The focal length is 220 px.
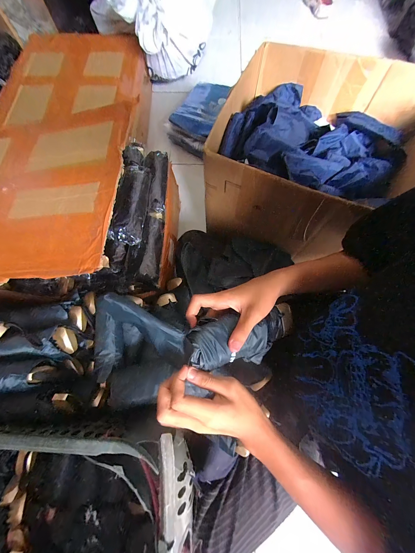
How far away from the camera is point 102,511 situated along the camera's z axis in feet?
1.421

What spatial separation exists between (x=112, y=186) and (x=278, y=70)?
1.533 ft

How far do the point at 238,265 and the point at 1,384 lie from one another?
1.516ft

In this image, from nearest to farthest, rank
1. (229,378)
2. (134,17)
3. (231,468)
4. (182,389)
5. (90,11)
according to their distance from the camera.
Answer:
(182,389) < (229,378) < (231,468) < (134,17) < (90,11)

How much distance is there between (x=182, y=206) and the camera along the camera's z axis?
2.389 ft

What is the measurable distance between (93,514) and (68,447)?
1.046ft

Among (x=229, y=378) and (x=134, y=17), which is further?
(x=134, y=17)

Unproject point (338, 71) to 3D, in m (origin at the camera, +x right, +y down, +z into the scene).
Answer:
(0.305, -0.475, 0.502)

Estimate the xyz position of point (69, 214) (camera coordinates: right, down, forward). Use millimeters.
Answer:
(-238, -107, 372)

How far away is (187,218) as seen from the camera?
0.719 metres

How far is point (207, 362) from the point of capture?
26.9 cm

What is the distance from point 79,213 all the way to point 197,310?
26.5 cm

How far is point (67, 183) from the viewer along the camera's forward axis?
0.399 metres

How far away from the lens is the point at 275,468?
0.262 m

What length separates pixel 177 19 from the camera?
681mm

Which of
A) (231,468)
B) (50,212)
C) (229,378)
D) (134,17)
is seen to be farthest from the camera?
(134,17)

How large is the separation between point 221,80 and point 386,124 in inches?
44.36

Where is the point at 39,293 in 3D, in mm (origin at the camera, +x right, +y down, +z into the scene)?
(-362, 36, 467)

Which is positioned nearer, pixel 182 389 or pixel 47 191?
pixel 182 389

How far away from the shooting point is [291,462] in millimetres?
257

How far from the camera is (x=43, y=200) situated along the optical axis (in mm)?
399

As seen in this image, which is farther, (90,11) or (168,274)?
(90,11)

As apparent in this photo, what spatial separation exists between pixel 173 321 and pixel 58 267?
221mm
